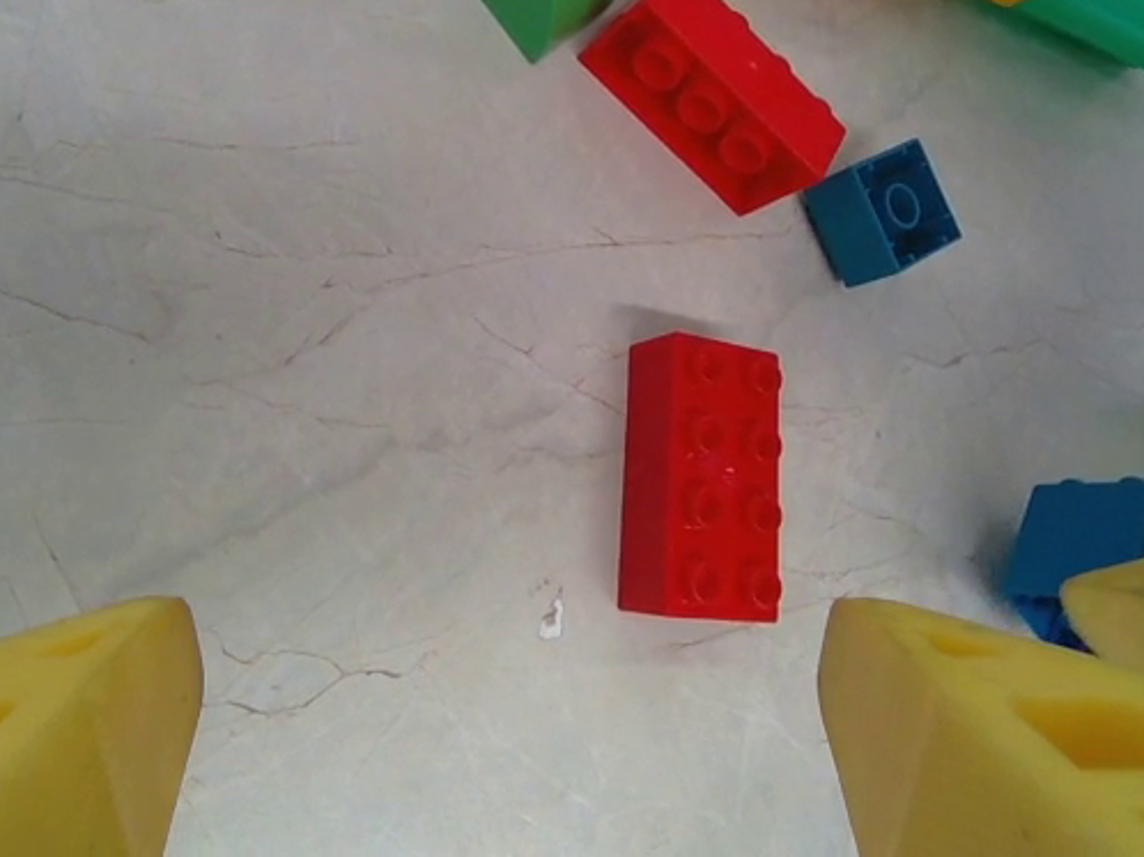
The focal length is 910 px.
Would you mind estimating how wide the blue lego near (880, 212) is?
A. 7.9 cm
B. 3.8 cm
B. 3.8 cm
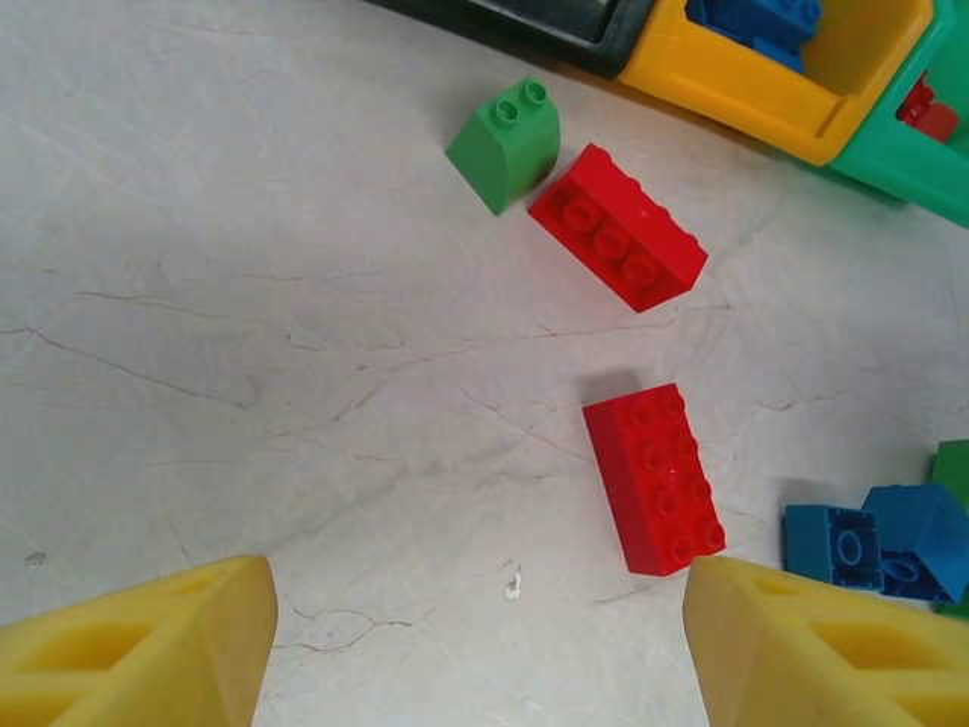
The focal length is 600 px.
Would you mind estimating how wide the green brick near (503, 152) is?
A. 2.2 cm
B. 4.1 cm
B. 4.1 cm
